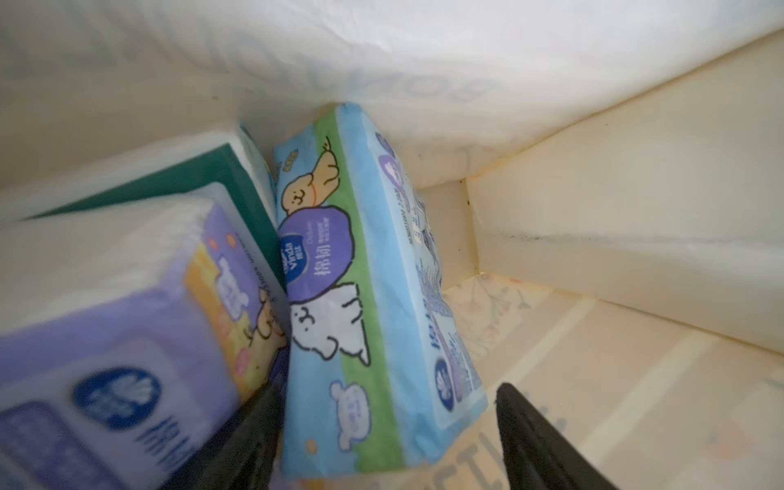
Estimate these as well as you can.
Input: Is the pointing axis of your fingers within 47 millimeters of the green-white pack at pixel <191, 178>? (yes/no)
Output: no
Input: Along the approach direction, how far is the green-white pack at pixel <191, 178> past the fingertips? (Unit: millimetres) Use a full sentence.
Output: Only counting the approach direction, the green-white pack at pixel <191, 178> is forward of the fingertip plane by 32 millimeters.
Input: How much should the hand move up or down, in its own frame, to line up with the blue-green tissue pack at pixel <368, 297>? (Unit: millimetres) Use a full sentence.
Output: For the arm to point straight at the blue-green tissue pack at pixel <368, 297>, its up/down shift in the gripper's own frame is 29 millimeters up.
